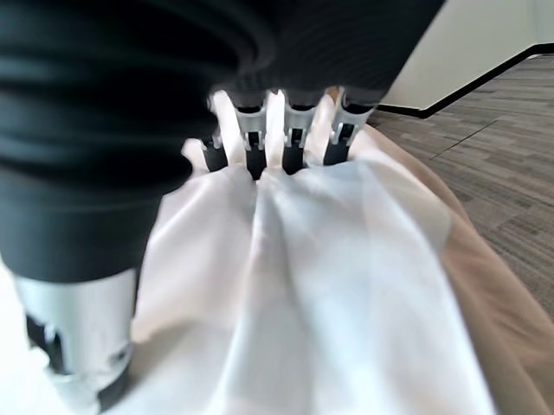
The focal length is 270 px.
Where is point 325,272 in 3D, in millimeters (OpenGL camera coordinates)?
(24, -20, -105)

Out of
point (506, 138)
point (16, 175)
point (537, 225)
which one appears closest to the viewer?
point (16, 175)

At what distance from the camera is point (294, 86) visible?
8.3 centimetres

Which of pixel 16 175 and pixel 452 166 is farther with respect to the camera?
pixel 452 166

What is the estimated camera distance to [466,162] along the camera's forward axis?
102.0 centimetres

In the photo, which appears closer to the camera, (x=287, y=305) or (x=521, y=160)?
(x=287, y=305)

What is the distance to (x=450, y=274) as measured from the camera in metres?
0.106

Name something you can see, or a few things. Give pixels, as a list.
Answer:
- pale wall (485,39)

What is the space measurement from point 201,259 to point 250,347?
4.3cm

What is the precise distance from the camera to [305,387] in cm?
8.2

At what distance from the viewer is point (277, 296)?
10.0cm

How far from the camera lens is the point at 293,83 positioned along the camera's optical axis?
0.082 metres

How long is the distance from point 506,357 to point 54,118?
0.420ft

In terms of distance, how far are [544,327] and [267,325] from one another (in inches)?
3.73

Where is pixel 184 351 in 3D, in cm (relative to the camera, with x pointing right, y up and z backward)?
(-2.6, -4.3, -9.0)

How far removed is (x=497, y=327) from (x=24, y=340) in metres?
0.186

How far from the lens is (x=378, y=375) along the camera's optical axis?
0.079 meters

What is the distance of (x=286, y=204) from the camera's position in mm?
133
